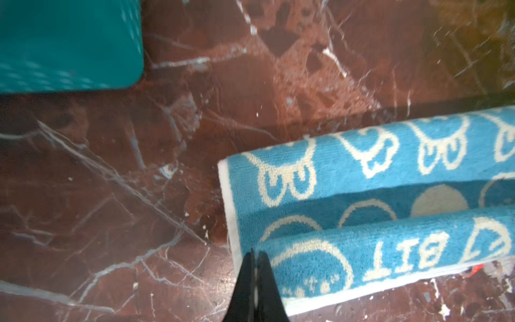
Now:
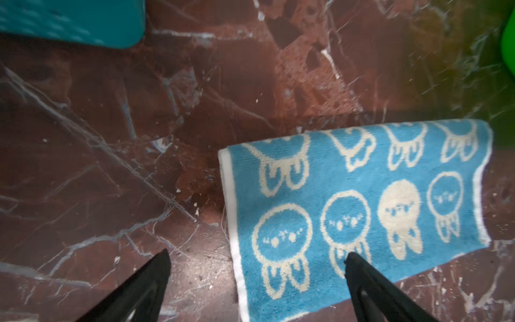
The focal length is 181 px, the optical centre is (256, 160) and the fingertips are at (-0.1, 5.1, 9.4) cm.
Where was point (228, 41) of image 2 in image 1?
[223, 61]
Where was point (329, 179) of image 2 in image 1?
[343, 187]
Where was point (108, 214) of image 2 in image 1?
[125, 241]
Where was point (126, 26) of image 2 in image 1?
[125, 68]
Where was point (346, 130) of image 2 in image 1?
[360, 131]
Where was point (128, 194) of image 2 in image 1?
[141, 222]
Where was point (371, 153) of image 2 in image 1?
[394, 155]
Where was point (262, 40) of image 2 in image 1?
[257, 53]
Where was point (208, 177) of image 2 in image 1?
[215, 198]
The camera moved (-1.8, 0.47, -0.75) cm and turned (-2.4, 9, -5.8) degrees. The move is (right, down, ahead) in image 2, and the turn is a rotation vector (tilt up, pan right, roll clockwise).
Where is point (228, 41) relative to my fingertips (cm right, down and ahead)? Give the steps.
In image 1: (223, 61)
Lens distortion: small
With the camera's turn undone = (223, 61) rotated by (2.4, -9, 5.8) degrees = (203, 42)
Disparity in x = 203 - 228 = -25 px
Pixels from centre = 203 - 256 = -53 px
Depth = (focal length * move right - pixels from centre * move ahead) / disparity = (181 * (-1.8) - (-53) * (-0.75)) / (-25) = (-325.8 - 39.75) / (-25) = -365.55 / (-25) = 14.6 cm
Right of the camera ≈ -2.2 cm
Down from the camera ≈ -8.9 cm
From the fingertips = (right, down, depth) - fingertips = (-2.2, -8.9, 14.6) - (-0.1, 5.1, 9.4) = (-2.1, -14.0, 5.2) cm
Between the fingers? no
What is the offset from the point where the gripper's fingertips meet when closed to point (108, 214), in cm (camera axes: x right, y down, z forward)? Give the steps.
In image 1: (125, 241)
Lens distortion: small
With the camera's turn undone = (125, 241) rotated by (2.4, -9, 5.8) degrees = (70, 226)
Disparity in x = 70 - 108 = -38 px
Pixels from centre = 70 - 256 = -186 px
Depth = (focal length * move right - pixels from centre * move ahead) / disparity = (181 * (-1.8) - (-186) * (-0.75)) / (-38) = (-325.8 - 139.5) / (-38) = -465.3 / (-38) = 12.2 cm
Right of the camera ≈ -10.0 cm
Down from the camera ≈ 3.4 cm
From the fingertips = (right, down, depth) - fingertips = (-10.0, 3.4, 12.2) - (-0.1, 5.1, 9.4) = (-9.9, -1.7, 2.8) cm
Between the fingers? no
